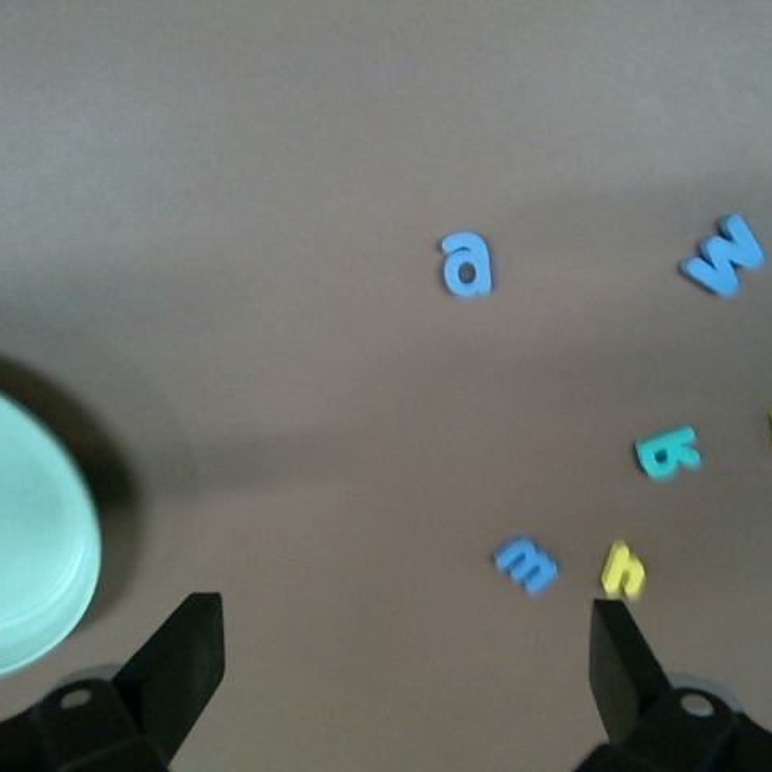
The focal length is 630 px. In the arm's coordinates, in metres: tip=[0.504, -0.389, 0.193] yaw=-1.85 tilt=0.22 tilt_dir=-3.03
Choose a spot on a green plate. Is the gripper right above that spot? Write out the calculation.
Green plate: at (8, 533)
Where the gripper would land: (397, 400)
Gap right in the picture ≈ -0.227 m
Gap up in the picture ≈ -0.068 m
Picture right, in the arm's axes = (cos(yaw), sin(yaw)) = (cos(-1.85), sin(-1.85)) = (-0.276, -0.961)
Picture up, in the arm's axes = (-sin(yaw), cos(yaw)) = (0.961, -0.276)
Move = gap right × picture right + gap up × picture up = -0.227 × (-0.276, -0.961) + (-0.068) × (0.961, -0.276) = (-0.003, 0.237) m
New position = tip + move = (0.504, -0.389) + (-0.003, 0.237) = (0.501, -0.152) m
Distance to move = √((-0.003)² + 0.237²) = 0.237 m
Lined up (within 0.02 m)? 0.237 ≥ 0.02, so no
